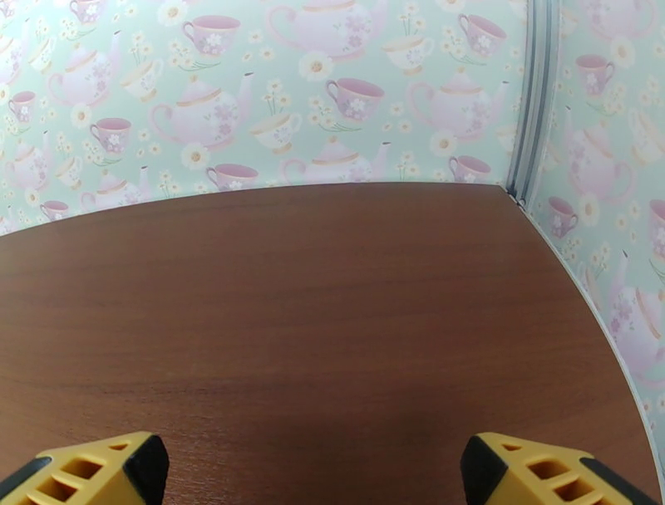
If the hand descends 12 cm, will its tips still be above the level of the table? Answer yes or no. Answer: no
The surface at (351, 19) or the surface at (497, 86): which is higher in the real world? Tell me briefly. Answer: The surface at (351, 19) is higher.
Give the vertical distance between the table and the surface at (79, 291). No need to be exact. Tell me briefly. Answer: It's 0 cm up.
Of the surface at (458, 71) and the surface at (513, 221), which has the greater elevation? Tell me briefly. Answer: It's the surface at (458, 71).
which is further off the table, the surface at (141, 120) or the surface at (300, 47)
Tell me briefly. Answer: The surface at (300, 47) is higher.
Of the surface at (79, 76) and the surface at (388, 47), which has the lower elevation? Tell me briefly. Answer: It's the surface at (388, 47).
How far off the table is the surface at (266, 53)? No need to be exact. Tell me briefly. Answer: It's 16 cm up.
